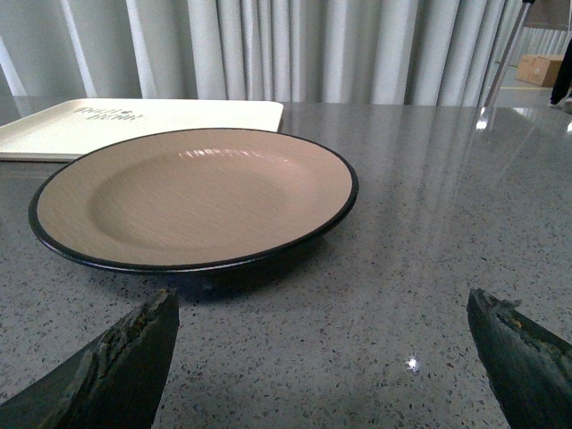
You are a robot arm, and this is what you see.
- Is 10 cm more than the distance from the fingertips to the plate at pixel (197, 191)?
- no
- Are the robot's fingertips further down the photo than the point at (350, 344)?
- no
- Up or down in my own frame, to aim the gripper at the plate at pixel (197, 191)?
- down
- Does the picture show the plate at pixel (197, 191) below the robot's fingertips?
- no
